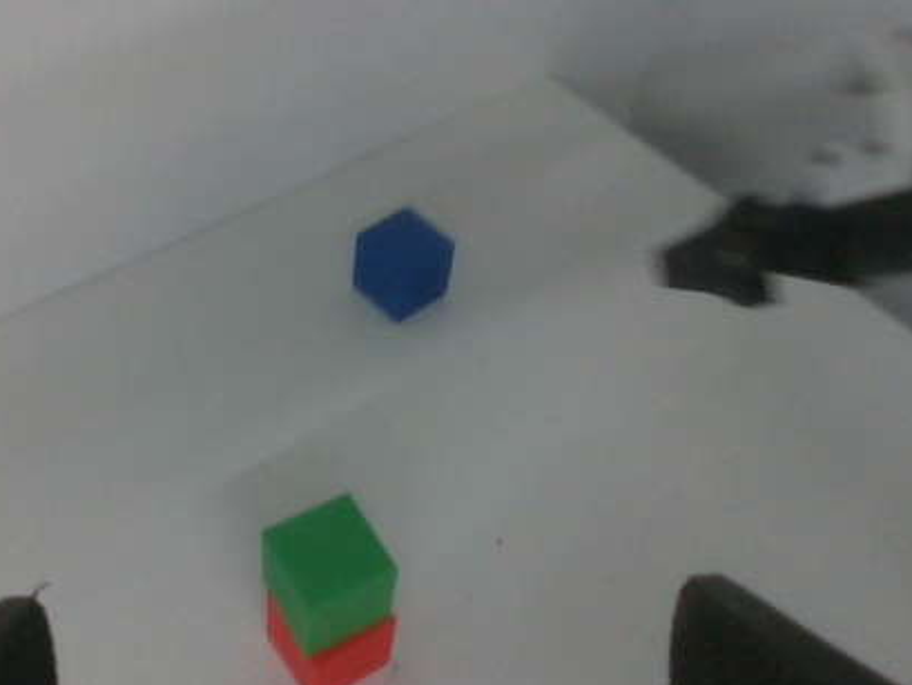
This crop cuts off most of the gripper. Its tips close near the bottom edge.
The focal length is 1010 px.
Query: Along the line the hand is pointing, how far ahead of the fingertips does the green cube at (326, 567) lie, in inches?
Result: Approximately 12.8in.
